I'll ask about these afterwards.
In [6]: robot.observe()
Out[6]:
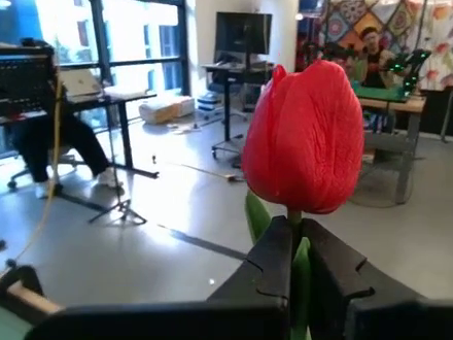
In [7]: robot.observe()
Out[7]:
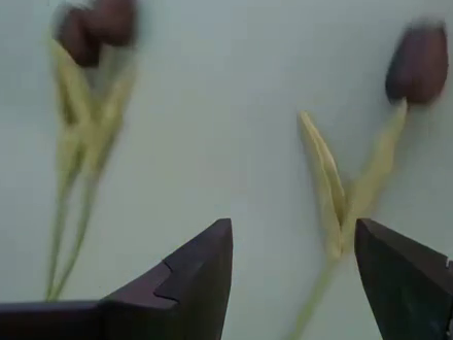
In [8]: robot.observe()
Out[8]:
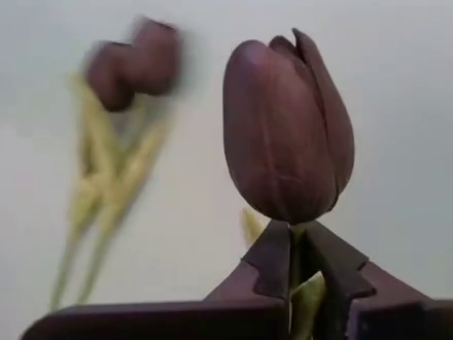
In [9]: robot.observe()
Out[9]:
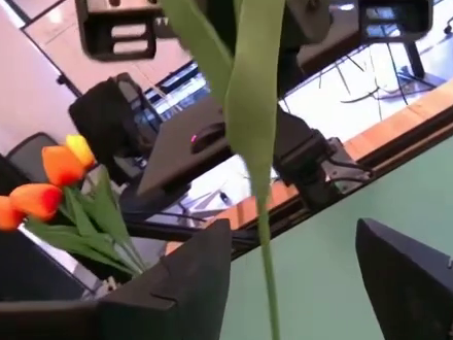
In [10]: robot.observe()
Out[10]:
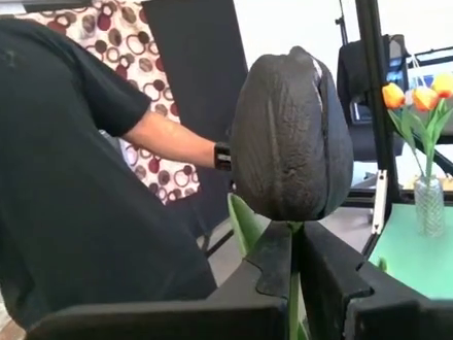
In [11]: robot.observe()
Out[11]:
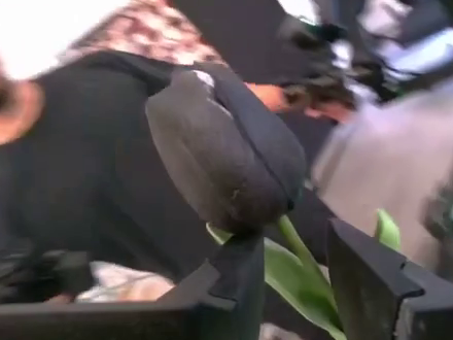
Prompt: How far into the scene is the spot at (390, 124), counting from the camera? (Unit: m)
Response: 2.46 m

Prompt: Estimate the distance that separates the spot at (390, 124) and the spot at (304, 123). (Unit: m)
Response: 0.68 m

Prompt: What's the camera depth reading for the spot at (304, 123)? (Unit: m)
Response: 2.78 m

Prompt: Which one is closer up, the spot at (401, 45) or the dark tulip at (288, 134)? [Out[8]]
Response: the dark tulip at (288, 134)

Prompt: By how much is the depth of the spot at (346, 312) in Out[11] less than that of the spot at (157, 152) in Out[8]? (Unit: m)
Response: 0.16 m

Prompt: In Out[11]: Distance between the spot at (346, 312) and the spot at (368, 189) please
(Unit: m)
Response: 2.24 m

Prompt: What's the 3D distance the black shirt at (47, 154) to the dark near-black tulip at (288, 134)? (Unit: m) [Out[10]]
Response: 0.65 m

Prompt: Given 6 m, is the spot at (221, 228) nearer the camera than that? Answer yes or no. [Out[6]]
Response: yes

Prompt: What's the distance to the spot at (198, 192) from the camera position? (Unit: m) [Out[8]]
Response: 0.23 m

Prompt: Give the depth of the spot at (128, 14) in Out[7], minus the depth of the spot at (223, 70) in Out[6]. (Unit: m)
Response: -3.25 m

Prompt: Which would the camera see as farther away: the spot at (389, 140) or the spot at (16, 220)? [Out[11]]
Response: the spot at (389, 140)

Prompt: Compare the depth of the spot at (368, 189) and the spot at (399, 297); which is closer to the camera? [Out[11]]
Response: the spot at (399, 297)

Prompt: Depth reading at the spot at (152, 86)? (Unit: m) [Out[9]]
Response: 3.11 m

